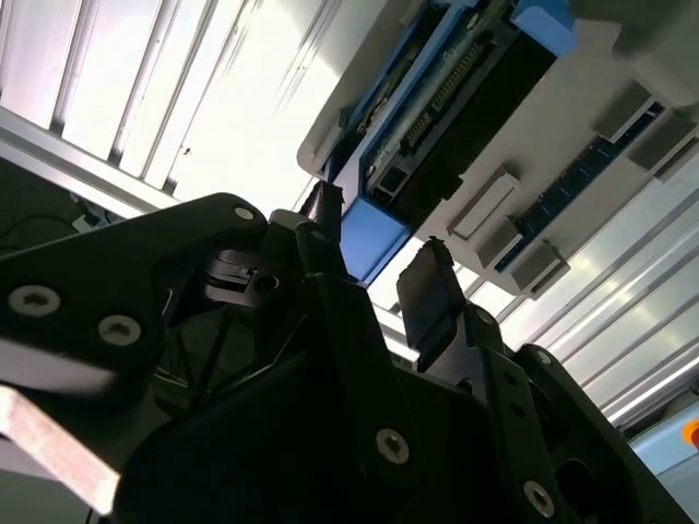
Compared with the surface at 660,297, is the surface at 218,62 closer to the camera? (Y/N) Y
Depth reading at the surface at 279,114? 0.282 m
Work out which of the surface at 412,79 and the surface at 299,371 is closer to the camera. the surface at 299,371
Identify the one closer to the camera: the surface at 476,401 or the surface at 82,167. the surface at 476,401
